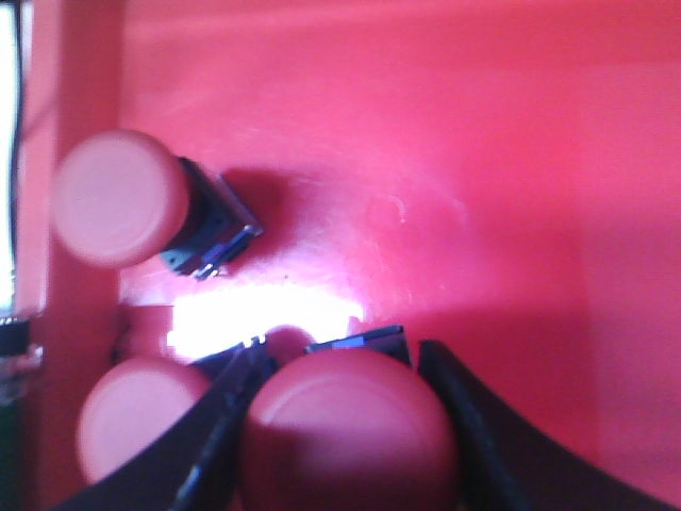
Query: How far from the camera would you say point <627, 270> is?
Result: 0.197 m
Query: Can you estimate how far point <584, 28> is from point <487, 231>?
Result: 0.089 m
Query: Estimate how far from the lens point <487, 231> is.
Result: 0.204 m
